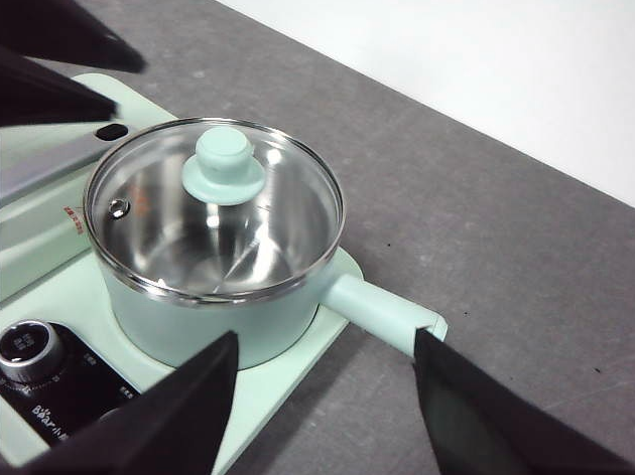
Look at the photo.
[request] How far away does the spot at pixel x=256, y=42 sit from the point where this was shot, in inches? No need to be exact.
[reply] The spot at pixel x=256, y=42 sits 29 in from the camera.
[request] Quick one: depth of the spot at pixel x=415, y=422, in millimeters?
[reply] The distance between the lens and the spot at pixel x=415, y=422 is 361 mm.
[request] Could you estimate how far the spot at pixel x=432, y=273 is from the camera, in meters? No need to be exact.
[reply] The z-distance from the camera to the spot at pixel x=432, y=273 is 0.47 m.
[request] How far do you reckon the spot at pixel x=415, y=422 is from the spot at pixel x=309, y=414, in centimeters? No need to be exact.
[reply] The direct distance between the spot at pixel x=415, y=422 and the spot at pixel x=309, y=414 works out to 8 cm.
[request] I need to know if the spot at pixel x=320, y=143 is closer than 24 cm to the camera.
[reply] No
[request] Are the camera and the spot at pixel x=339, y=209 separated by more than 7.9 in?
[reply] Yes
